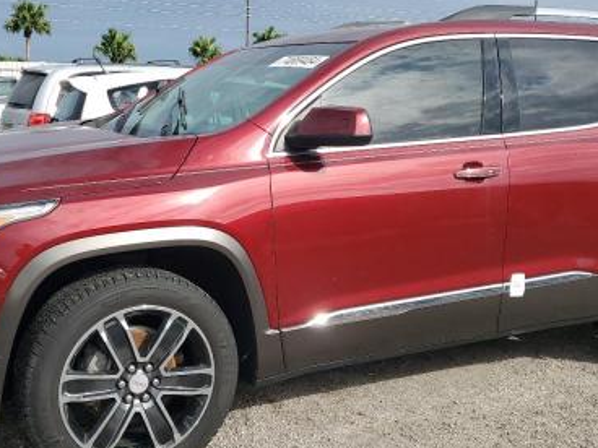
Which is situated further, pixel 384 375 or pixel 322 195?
pixel 384 375

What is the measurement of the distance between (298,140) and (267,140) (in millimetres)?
129

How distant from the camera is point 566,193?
4.09m

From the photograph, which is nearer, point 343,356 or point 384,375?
point 343,356

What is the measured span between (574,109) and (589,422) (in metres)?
1.53

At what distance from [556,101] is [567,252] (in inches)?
29.3

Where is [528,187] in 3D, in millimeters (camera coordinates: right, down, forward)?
(1068, -169, 3969)

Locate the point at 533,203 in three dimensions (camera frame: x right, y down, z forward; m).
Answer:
(1.10, -0.09, 4.00)

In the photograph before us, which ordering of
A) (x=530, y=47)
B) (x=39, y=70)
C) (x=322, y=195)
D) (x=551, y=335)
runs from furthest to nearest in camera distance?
1. (x=39, y=70)
2. (x=551, y=335)
3. (x=530, y=47)
4. (x=322, y=195)

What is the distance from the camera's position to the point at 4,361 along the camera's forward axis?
3024 mm

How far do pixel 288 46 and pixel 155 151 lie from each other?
3.95 feet

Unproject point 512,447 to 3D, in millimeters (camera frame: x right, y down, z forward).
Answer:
(929, 971, 3675)

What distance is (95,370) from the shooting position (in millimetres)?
3205

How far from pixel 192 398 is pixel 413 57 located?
5.89ft

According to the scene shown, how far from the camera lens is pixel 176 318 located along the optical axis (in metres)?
3.25

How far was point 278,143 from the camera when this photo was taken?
346 cm

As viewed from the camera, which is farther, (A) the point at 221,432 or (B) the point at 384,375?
(B) the point at 384,375

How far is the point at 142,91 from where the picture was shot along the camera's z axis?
8.54m

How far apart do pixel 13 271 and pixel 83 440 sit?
72 centimetres

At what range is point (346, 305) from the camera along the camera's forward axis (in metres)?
3.60

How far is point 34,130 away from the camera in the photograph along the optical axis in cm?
419

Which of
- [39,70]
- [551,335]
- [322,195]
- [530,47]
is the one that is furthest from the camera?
[39,70]

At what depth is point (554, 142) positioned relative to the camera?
410 centimetres
